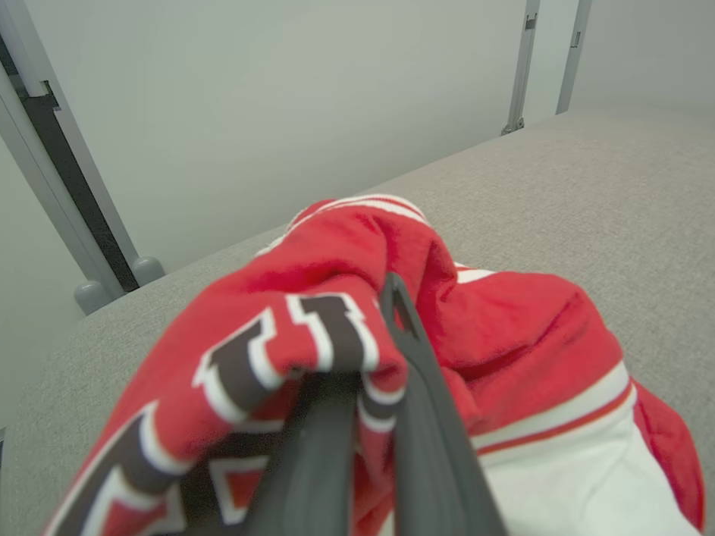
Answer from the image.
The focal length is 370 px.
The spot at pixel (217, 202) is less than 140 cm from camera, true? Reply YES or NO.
YES

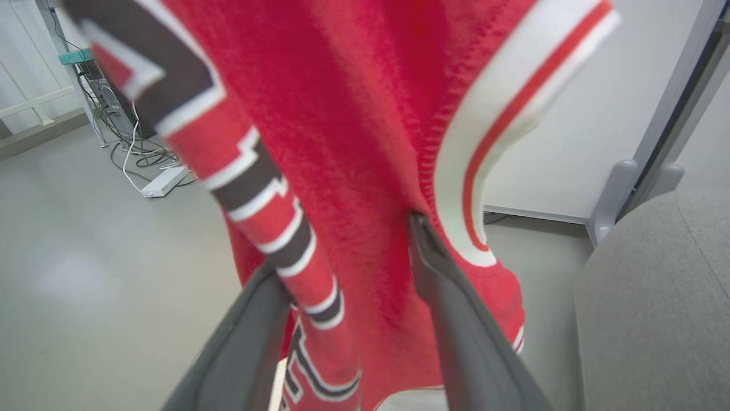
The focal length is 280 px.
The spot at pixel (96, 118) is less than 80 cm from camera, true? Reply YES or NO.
NO

